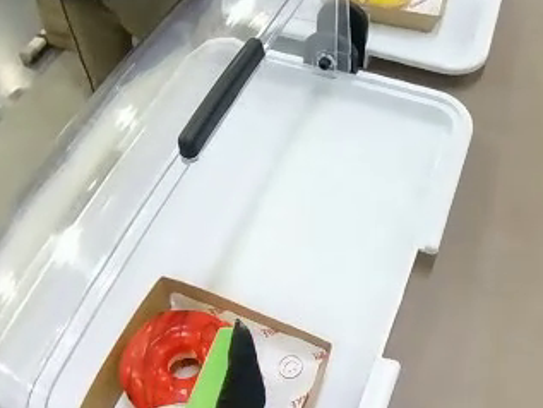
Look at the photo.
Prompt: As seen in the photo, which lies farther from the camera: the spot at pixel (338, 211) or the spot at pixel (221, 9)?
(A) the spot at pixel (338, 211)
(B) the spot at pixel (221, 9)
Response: (A)

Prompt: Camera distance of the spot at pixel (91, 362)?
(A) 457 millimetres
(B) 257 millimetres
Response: (A)

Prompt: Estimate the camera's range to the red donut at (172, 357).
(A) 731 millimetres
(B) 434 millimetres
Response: (B)

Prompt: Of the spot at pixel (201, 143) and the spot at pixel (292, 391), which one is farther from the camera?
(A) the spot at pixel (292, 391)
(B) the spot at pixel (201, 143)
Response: (A)

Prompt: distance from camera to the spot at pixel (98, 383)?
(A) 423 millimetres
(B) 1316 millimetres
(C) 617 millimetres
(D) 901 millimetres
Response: (A)

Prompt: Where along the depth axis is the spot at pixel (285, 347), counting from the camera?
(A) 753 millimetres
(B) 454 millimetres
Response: (B)

